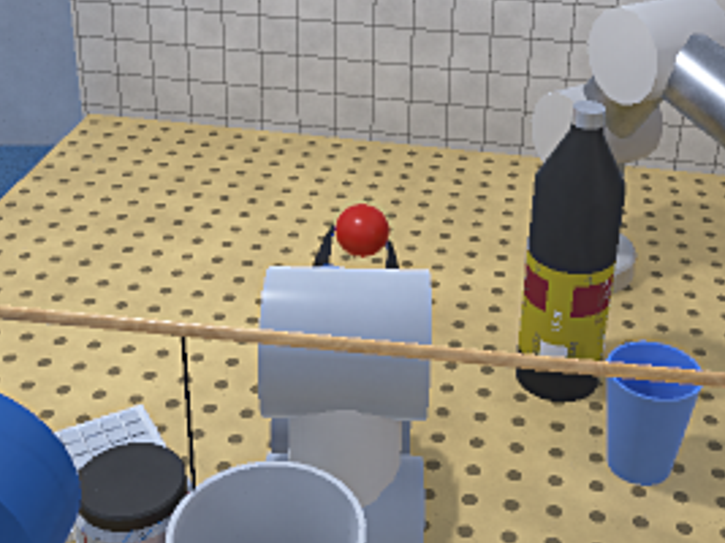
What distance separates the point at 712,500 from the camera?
38.99 inches

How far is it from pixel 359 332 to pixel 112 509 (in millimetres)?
224

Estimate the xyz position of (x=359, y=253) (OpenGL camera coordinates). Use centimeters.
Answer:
(-0.2, 2.0, -118.0)

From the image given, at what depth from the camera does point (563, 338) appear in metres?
1.062

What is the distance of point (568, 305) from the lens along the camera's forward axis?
1.041 m

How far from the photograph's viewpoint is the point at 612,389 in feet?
3.178

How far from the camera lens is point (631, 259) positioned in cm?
127.4

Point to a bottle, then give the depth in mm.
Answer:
(571, 256), 1012 mm

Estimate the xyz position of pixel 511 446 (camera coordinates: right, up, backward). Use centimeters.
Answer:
(14.5, -16.8, -105.0)

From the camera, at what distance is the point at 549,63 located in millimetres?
1498

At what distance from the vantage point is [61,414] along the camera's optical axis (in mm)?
1085

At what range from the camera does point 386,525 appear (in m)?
0.768
